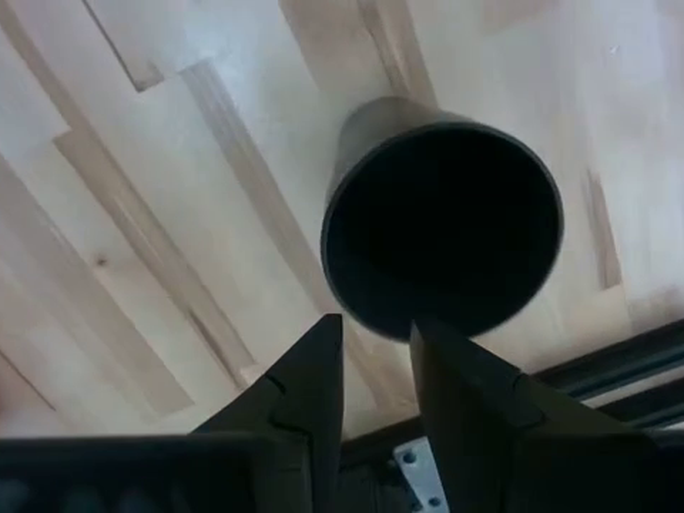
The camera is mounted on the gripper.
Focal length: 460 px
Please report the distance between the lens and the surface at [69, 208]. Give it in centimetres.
27.1 centimetres, roughly.
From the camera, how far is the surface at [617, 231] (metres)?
I'd estimate 0.288 metres.
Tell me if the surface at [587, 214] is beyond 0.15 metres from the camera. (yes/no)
Yes.
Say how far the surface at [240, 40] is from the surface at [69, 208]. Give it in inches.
It comes to 5.5 inches.
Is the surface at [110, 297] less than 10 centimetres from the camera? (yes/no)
No.
